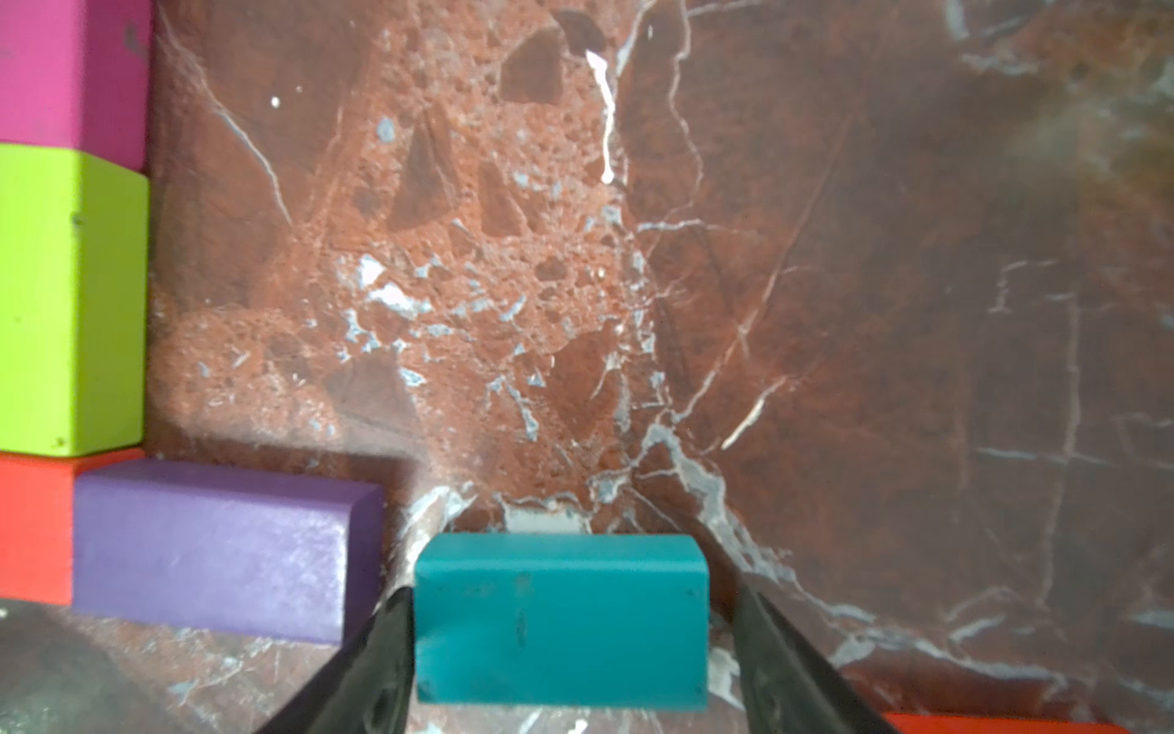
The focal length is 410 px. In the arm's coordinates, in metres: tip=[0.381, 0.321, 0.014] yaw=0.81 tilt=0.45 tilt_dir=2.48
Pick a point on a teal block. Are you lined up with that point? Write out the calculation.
Teal block: pixel (561, 619)
Spot straight below the gripper: (576, 604)
Gap right in the picture ~ -0.003 m
Gap up in the picture ~ 0.003 m
Picture right, in the arm's axes = (cos(yaw), sin(yaw)) = (cos(0.81), sin(0.81)) = (0.689, 0.724)
Picture up, in the arm's axes = (-sin(yaw), cos(yaw)) = (-0.724, 0.689)
Move = gap right * picture right + gap up * picture up = -0.003 * (0.689, 0.724) + 0.003 * (-0.724, 0.689) = (-0.004, 0.000) m
Goal = tip + move = (0.381, 0.321) + (-0.004, 0.000) = (0.377, 0.321) m
Length of the move = sqrt((-0.004)**2 + 0.000**2) = 0.004 m
Lined up (within 0.02 m)? 0.004 < 0.02, so yes
